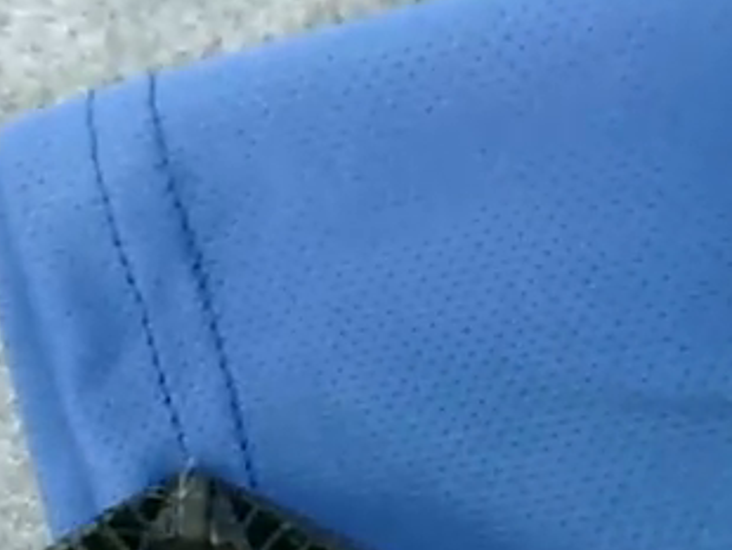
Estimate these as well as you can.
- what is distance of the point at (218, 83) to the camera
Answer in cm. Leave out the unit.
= 11.6
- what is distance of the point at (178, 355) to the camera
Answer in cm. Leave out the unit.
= 11.6
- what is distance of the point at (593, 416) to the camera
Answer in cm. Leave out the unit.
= 11.2
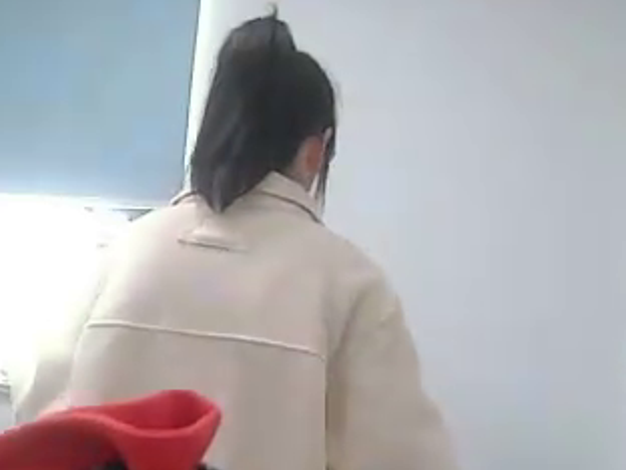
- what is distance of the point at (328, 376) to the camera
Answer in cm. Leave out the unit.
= 82.7
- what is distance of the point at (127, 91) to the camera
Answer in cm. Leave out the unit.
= 206.0
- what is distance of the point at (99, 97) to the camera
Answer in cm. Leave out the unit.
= 207.9
